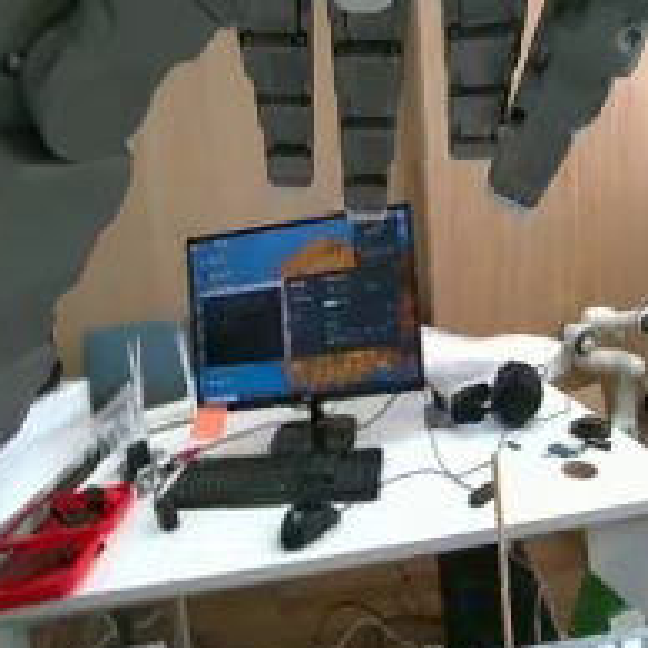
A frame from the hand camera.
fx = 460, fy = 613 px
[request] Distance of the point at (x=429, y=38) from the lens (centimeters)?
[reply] 239 cm
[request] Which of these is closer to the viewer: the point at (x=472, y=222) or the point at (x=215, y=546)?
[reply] the point at (x=215, y=546)
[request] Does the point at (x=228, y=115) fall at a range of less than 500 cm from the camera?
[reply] yep
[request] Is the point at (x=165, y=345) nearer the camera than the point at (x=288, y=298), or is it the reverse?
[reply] the point at (x=288, y=298)
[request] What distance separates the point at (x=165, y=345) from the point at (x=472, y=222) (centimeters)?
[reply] 180 cm
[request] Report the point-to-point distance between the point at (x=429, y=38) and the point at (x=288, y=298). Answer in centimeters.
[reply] 181 cm
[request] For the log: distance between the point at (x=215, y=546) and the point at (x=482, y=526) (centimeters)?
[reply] 45 cm
